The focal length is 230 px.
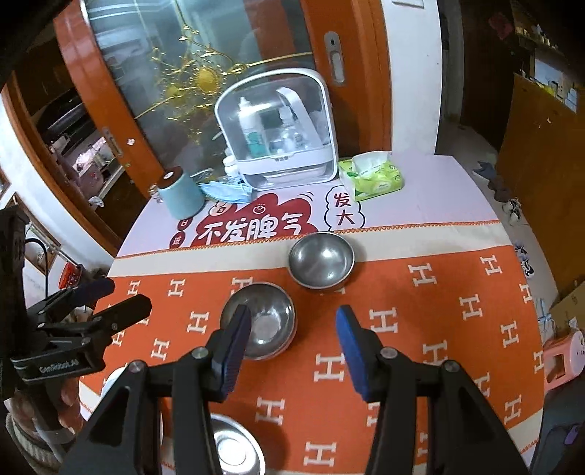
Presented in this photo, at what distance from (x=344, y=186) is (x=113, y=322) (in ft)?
1.738

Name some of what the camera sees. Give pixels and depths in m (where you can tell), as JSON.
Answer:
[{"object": "smaller bowl", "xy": [321, 259], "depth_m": 0.389}, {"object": "white plate", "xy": [109, 381]}]

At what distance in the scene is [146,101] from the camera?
48.4cm

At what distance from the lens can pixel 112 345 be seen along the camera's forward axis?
1.312 feet

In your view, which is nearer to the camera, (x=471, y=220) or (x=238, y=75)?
(x=471, y=220)

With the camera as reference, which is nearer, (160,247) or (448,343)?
(448,343)

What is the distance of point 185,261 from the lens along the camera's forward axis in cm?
50.8

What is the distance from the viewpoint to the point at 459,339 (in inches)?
10.77

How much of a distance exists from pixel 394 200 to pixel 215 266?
0.439m

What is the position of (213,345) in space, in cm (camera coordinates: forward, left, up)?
(8.6, 3.5, -4.1)

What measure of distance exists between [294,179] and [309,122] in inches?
6.38

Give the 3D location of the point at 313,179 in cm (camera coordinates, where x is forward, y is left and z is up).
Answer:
(55.7, -5.3, 18.5)

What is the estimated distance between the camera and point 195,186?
0.579 metres

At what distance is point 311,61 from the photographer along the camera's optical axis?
0.420 m

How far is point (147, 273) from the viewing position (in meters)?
0.514

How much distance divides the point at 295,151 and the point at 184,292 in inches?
16.02

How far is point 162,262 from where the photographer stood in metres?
0.524

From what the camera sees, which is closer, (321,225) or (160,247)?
(321,225)
